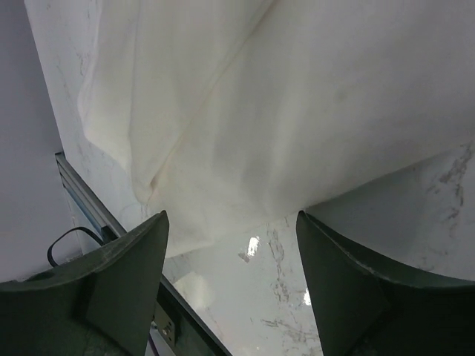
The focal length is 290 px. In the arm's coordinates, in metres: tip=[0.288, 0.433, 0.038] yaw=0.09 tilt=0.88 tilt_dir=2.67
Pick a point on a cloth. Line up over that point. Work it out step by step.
Cloth: pixel (245, 111)
Where the gripper would land: (267, 200)
Gap right in the image ≈ -0.017 m
Gap up in the image ≈ 0.049 m
Image right, in the arm's axes = (cos(yaw), sin(yaw)) = (cos(0.09), sin(0.09)) = (0.996, 0.090)
Image up, in the arm's axes = (-sin(yaw), cos(yaw)) = (-0.090, 0.996)
Move = gap right × image right + gap up × image up = -0.017 × (0.996, 0.090) + 0.049 × (-0.090, 0.996) = (-0.021, 0.047) m
New position = tip + move = (0.288, 0.433) + (-0.021, 0.047) = (0.267, 0.480) m
Distance to move = √((-0.021)² + 0.047²) = 0.051 m
Already lined up (within 0.02 m)? 0.051 ≥ 0.02, so no
